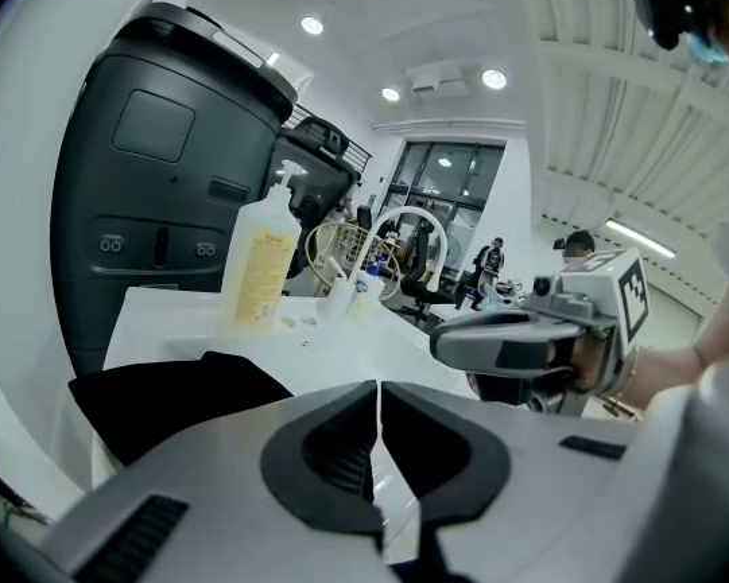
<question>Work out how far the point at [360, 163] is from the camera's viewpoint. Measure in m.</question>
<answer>Looks like 6.265 m.</answer>
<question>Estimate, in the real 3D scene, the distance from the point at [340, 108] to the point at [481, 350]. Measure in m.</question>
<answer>The distance is about 7.273 m.</answer>
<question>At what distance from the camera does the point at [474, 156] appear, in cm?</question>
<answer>Its depth is about 446.4 cm.</answer>
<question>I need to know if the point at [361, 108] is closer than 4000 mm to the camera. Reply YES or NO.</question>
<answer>NO</answer>
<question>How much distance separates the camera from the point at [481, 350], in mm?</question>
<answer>I'd estimate 117 mm.</answer>
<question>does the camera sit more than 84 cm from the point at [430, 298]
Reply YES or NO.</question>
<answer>YES</answer>
